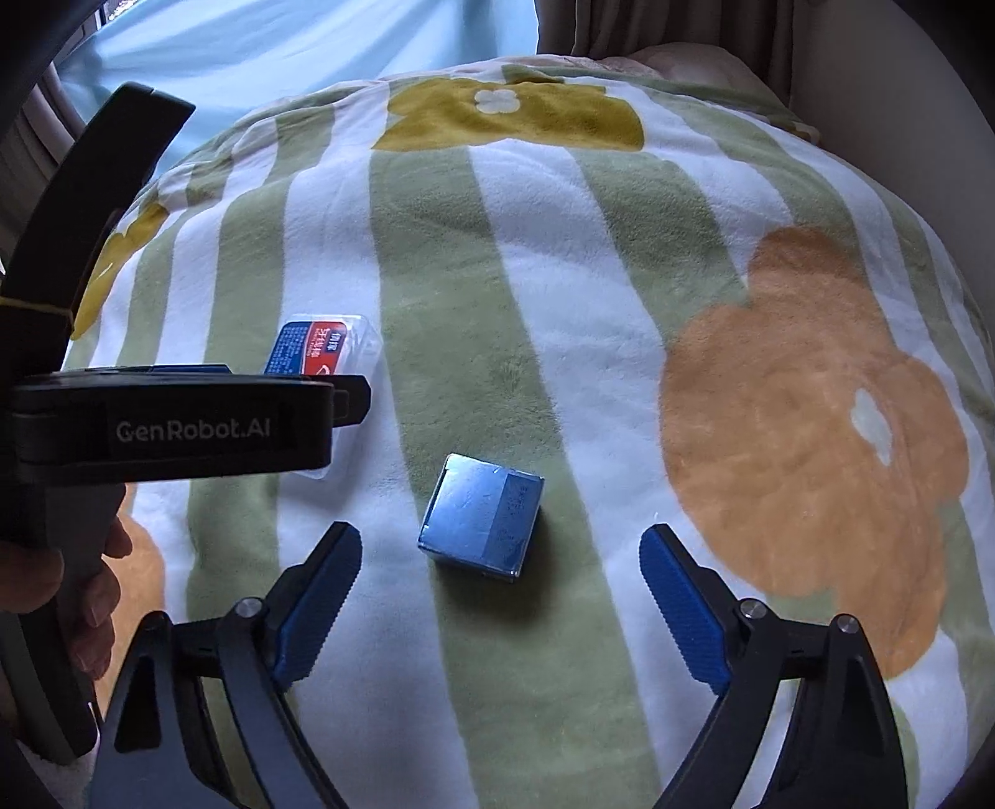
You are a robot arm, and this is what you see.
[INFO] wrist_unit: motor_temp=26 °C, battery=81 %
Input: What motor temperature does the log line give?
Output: The log line gives a motor temperature of 26 °C.
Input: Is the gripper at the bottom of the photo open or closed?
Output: The gripper is open, with a wide gap between its two jaws.
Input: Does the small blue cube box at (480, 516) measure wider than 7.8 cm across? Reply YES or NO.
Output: NO
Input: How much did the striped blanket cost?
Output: Can't tell from the photo.
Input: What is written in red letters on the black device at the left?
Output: The lettering on the black device is pale rather than red, and it reads GenRobot.AI.
